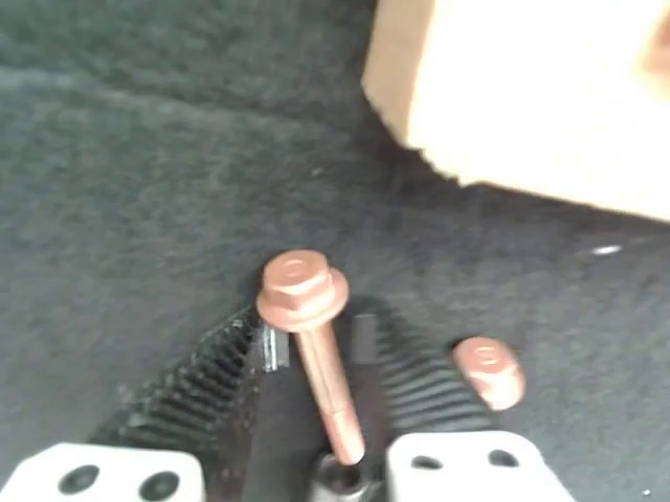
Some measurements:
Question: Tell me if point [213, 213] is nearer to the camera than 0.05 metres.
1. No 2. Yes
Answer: 1

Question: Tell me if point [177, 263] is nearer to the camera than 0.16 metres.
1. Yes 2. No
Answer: 1

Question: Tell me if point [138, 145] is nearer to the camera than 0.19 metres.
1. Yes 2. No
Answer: 1

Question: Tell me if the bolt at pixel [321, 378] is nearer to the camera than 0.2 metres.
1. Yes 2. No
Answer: 1

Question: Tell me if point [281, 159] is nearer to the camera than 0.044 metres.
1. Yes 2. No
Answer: 2

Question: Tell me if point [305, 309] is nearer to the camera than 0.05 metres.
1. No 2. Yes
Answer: 1

